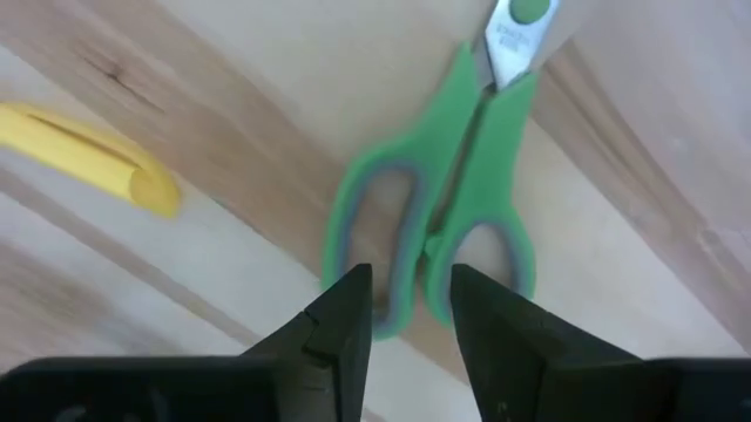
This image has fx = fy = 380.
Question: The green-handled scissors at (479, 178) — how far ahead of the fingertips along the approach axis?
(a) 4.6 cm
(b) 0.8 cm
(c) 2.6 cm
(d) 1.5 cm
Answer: (c)

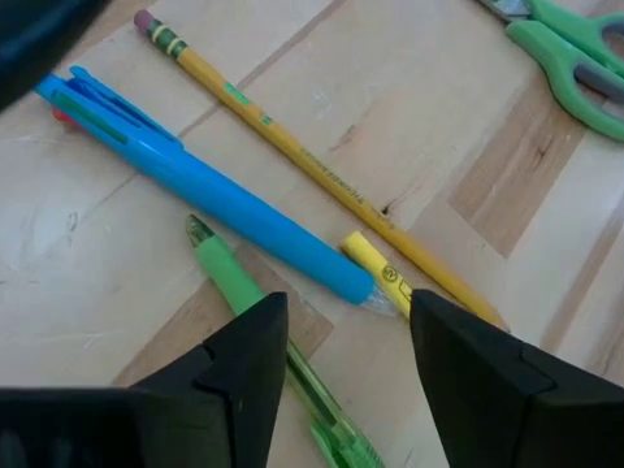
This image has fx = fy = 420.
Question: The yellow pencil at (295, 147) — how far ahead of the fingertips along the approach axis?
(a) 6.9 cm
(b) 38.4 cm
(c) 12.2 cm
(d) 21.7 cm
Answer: (a)

